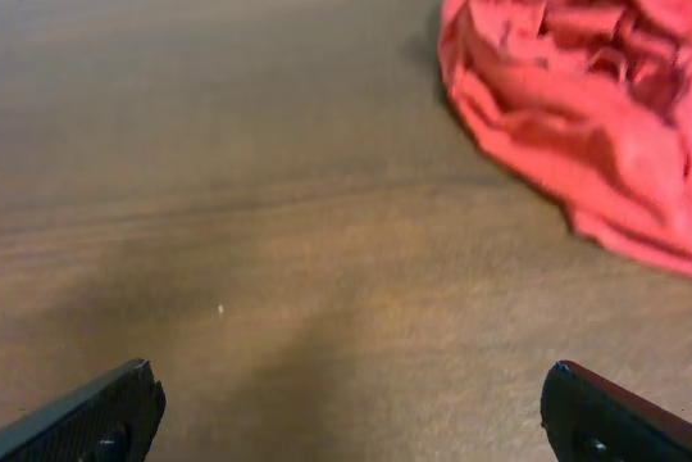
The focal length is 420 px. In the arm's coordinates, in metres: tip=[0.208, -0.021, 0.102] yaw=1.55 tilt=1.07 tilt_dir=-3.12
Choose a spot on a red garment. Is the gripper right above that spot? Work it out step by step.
Red garment: pixel (605, 95)
Going straight down, the gripper lands at: (368, 458)
Offset right in the picture: about 0.143 m
Offset up in the picture: about 0.181 m
Picture right, in the arm's axes = (cos(yaw), sin(yaw)) = (cos(1.55), sin(1.55)) = (0.021, 1.000)
Picture up, in the arm's axes = (-sin(yaw), cos(yaw)) = (-1.000, 0.021)
Move = offset right * picture right + offset up * picture up = 0.143 * (0.021, 1.000) + 0.181 * (-1.000, 0.021) = (-0.178, 0.147) m
New position = tip + move = (0.208, -0.021) + (-0.178, 0.147) = (0.030, 0.126) m
Distance to move = sqrt((-0.178)^2 + 0.147^2) = 0.231 m
Lined up (within 0.02 m)? 0.231 >= 0.02, so no
